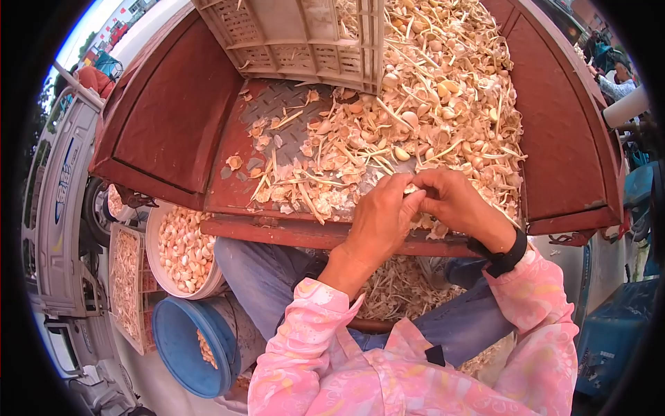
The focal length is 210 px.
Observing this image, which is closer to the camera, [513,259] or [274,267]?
[513,259]

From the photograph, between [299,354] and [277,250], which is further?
[277,250]

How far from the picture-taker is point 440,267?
24.50 inches

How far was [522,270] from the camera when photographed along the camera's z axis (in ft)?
0.609

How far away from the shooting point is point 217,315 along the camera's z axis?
0.443 m

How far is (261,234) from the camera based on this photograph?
12.73 inches

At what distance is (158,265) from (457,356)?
28.84 inches

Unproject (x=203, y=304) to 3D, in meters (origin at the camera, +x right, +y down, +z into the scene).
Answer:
(-0.367, 0.239, 0.436)

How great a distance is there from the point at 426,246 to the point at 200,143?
42.4 centimetres

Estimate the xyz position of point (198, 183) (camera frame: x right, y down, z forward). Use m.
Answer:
(-0.248, -0.051, 0.303)

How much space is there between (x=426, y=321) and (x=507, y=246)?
0.227 meters

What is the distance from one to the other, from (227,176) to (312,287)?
0.254 metres

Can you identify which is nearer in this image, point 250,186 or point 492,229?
point 492,229

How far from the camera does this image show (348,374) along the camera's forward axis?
21.9 centimetres

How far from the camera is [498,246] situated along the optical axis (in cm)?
19.9

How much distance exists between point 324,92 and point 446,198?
30.4 cm

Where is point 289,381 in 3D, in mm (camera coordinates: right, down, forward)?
(-64, 201, 190)

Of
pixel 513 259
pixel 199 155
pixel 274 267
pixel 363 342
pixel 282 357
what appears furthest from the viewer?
pixel 274 267

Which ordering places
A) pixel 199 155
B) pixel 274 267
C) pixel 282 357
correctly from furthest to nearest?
1. pixel 274 267
2. pixel 199 155
3. pixel 282 357

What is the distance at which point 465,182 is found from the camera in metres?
0.220

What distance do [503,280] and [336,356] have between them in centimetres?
29.2

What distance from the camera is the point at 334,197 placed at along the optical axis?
12.69 inches

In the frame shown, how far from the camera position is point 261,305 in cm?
34.2
